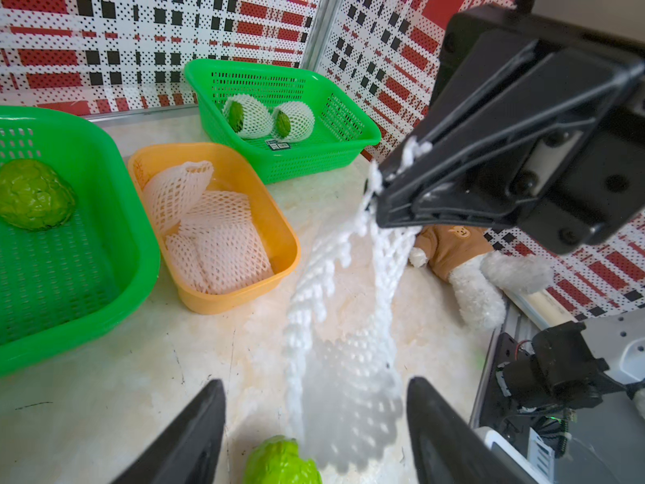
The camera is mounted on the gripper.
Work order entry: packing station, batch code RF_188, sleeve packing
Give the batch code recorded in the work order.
Batch code RF_188
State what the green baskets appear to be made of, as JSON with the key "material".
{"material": "plastic"}
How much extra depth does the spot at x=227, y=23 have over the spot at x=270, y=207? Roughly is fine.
Roughly 149 millimetres farther from the camera.
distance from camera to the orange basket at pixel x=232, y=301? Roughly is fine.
It's 312 millimetres away.
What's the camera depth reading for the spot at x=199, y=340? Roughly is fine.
314 millimetres or so.
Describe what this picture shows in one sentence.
A black gripper holds up a white mesh sleeve above a light tabletop with green and orange baskets, some round green items and more white mesh sleeves, while a second robot gripper and a plush toy are partly visible on the right.
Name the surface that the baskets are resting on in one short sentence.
They are on a pale, marble-look tabletop.
